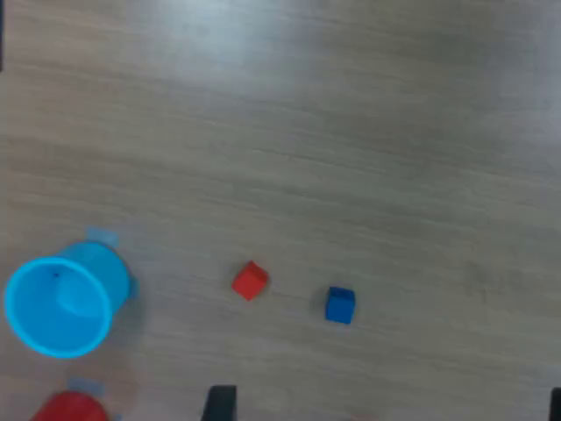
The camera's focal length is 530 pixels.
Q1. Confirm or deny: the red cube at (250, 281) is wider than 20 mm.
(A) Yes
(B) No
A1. (A) Yes

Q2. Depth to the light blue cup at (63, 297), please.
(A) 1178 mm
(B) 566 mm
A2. (B) 566 mm

